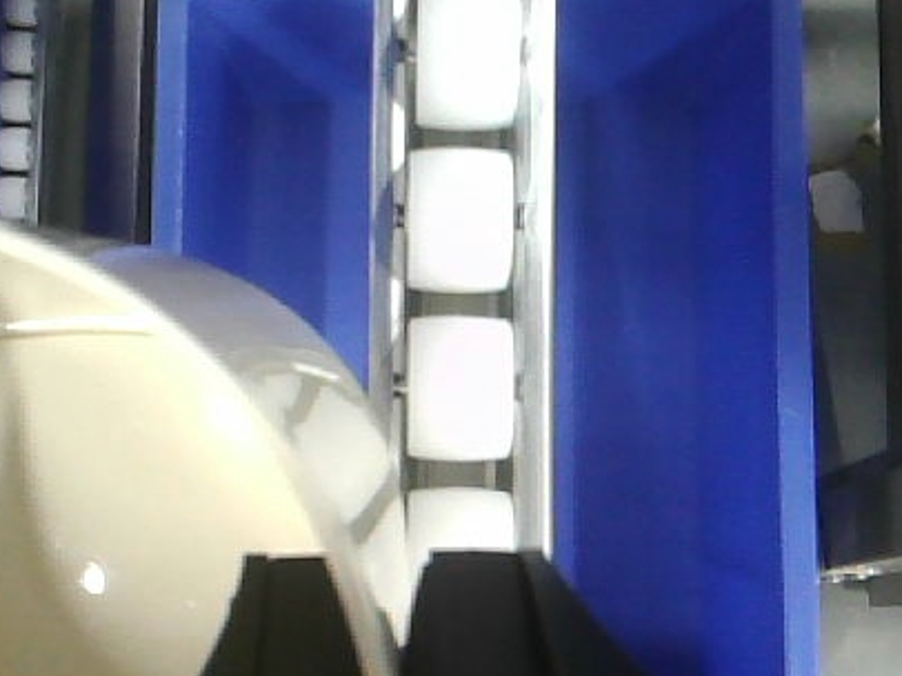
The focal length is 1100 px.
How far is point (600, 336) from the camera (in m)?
0.739
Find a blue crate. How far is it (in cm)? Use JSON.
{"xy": [687, 530], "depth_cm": 66.6}
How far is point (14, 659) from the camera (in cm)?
17.2
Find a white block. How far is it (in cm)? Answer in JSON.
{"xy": [460, 219], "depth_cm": 23.5}
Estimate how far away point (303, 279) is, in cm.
70.0
